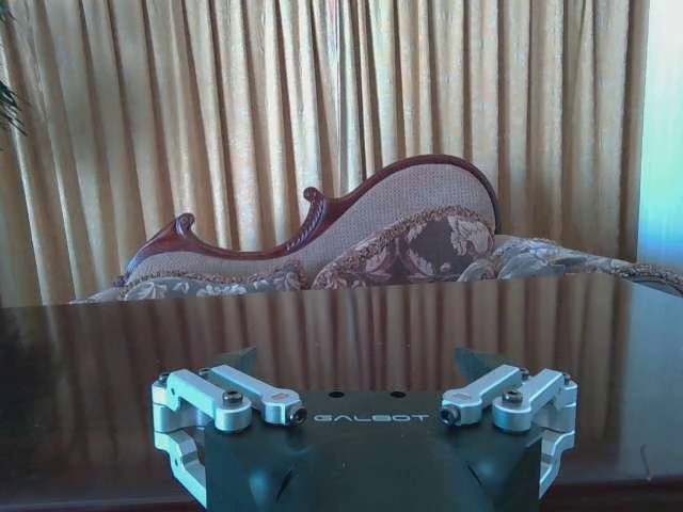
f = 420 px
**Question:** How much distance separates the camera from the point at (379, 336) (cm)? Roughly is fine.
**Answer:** Approx. 44 cm

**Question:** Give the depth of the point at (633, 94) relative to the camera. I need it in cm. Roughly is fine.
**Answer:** Approx. 223 cm

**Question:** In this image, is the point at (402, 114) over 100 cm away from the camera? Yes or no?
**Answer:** Yes

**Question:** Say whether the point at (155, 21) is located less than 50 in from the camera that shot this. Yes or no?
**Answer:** No

